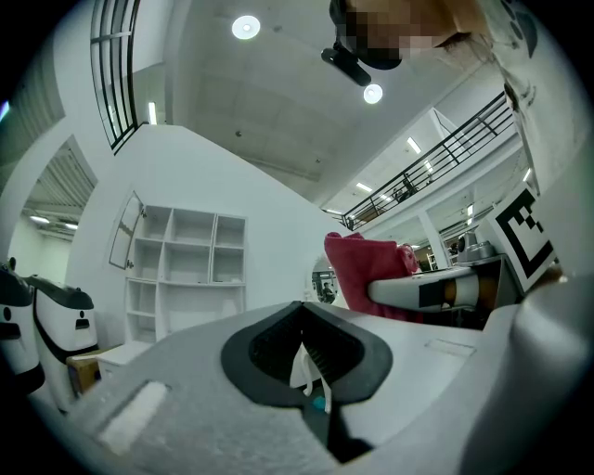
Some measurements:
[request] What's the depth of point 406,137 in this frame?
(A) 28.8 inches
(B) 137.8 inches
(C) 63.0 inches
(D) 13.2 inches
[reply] (B)
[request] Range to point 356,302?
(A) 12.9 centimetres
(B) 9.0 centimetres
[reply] (A)
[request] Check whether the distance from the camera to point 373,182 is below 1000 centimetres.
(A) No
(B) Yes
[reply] (B)
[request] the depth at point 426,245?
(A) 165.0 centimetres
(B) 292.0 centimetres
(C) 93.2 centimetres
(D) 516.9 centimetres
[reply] (D)
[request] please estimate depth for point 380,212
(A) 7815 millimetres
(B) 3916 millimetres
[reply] (B)
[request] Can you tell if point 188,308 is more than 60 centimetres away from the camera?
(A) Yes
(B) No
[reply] (A)
